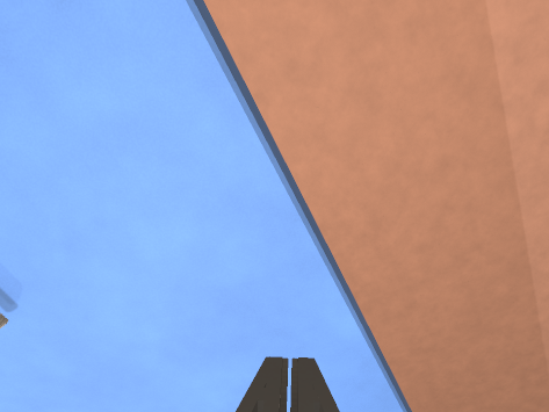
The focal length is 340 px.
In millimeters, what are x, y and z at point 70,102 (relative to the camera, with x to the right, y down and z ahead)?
(-74, -37, 132)

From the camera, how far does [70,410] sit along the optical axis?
202 millimetres

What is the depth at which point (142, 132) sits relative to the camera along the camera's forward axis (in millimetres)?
136

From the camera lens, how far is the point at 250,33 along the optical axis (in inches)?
31.75

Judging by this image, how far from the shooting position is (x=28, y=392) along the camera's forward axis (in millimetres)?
196

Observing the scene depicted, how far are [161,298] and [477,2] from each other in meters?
0.934

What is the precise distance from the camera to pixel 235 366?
0.187 meters

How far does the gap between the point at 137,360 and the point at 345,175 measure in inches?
32.09

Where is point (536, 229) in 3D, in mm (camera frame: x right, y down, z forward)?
(808, 71, 993)

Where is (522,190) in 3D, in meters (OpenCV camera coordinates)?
(0.719, -0.044, 0.944)

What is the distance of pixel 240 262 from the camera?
15.9 cm

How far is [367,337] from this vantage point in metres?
0.180

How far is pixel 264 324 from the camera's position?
0.174m

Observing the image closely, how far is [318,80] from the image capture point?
0.842 m
